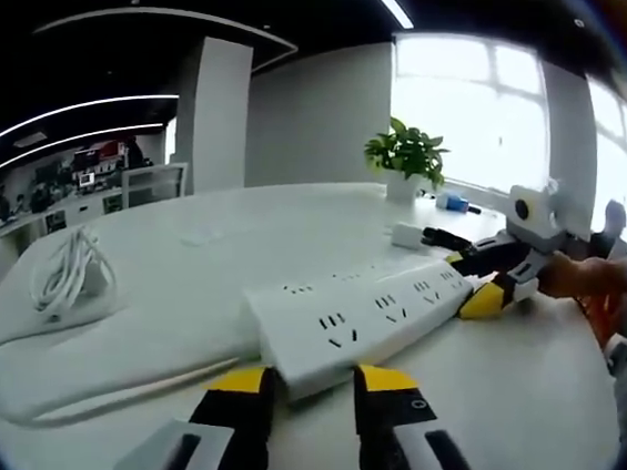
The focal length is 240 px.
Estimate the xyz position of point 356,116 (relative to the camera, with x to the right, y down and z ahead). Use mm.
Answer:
(486, -1344, 2397)

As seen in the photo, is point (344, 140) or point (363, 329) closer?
point (363, 329)

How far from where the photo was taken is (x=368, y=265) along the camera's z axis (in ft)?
0.931

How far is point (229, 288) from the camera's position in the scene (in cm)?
21.3

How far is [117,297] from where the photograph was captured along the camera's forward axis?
0.170 m

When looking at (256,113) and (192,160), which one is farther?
(256,113)

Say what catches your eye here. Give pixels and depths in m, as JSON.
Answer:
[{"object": "bench", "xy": [164, 269], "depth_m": 0.237}]

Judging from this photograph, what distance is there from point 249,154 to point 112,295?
3.618 m

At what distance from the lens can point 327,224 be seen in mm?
465

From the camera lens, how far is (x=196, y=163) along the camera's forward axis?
7.735 feet

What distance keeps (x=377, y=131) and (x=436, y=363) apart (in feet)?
8.412

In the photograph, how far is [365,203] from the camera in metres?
0.771

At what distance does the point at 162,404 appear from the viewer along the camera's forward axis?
3.35 inches

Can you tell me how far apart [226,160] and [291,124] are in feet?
3.170

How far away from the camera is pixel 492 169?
1.741 m

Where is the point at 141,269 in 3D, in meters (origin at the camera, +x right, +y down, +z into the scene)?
(-0.211, 0.037, 0.231)

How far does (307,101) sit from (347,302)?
10.180 ft

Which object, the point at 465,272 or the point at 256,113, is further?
the point at 256,113
